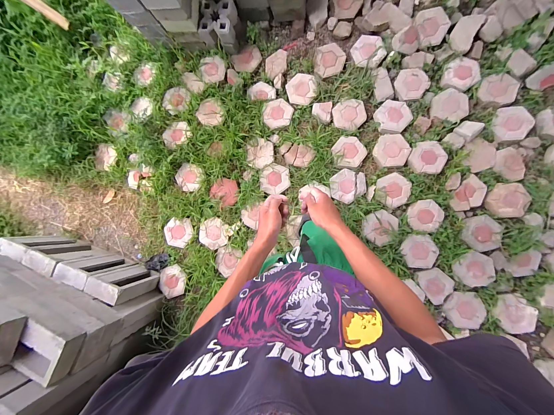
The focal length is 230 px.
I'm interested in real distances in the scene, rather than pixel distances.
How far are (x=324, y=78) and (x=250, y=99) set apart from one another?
491 mm

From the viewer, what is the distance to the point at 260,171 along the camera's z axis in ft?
5.035

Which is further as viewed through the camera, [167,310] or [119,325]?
[167,310]

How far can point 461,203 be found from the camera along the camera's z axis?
139.2cm

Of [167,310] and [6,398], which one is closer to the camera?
[6,398]

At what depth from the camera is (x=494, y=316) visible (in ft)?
4.347

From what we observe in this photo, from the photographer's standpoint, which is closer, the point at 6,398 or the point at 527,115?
the point at 6,398

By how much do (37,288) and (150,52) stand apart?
154.8 cm

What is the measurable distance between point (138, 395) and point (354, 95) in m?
1.647

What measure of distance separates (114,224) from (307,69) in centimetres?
167.5

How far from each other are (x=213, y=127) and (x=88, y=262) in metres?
1.095

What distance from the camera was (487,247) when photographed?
1358 millimetres

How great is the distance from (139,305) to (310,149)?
1353mm

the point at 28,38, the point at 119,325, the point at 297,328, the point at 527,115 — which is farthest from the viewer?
the point at 28,38

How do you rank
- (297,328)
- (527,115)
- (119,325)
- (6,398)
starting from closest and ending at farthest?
(297,328)
(6,398)
(119,325)
(527,115)

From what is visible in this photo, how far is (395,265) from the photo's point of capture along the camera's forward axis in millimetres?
1404

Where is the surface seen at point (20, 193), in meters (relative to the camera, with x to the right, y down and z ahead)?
(-1.873, -0.106, 1.710)

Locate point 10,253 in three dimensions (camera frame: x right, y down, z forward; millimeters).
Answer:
(-1425, 247, 1252)

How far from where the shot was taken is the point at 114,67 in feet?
5.140

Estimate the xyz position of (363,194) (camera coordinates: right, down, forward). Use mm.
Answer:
(538, -82, 1457)

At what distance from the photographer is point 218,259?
1.504 m

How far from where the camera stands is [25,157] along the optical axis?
1.502 meters

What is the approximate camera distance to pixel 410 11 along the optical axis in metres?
1.414
